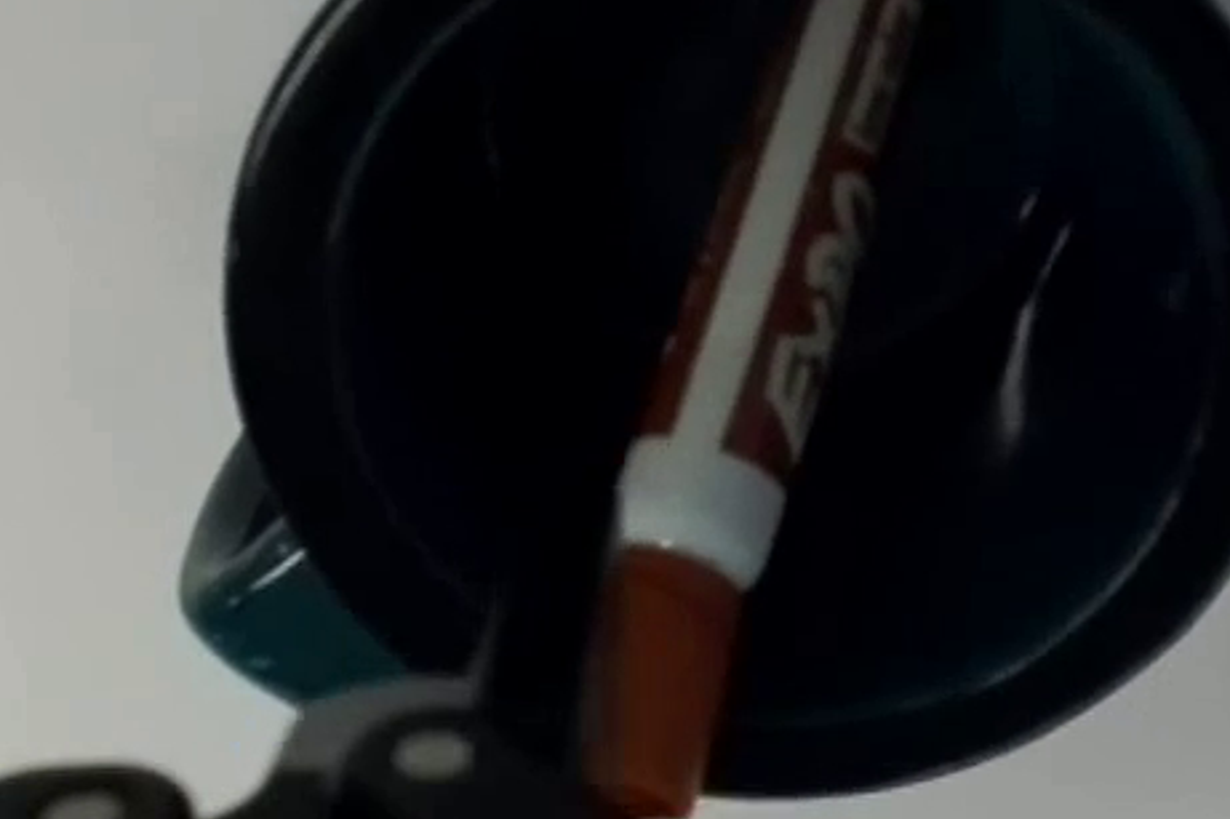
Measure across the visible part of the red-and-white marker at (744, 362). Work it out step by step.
True size ≈ 1.7 cm
Endpoints: (671, 340), (822, 387)
Size in pixels = √((822 - 671)² + (387 - 340)²) = 158 px
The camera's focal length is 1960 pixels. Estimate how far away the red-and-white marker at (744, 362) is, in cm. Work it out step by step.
Depth = focal length × true size / size in pixels = 1960 × 1.7 / 158 = 21.1 cm
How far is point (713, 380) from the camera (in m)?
0.204
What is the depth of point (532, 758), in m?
0.117
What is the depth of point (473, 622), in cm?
20.5
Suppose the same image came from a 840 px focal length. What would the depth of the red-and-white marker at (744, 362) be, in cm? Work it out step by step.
Depth = focal length × true size / size in pixels = 840 × 1.7 / 158 = 9.0 cm
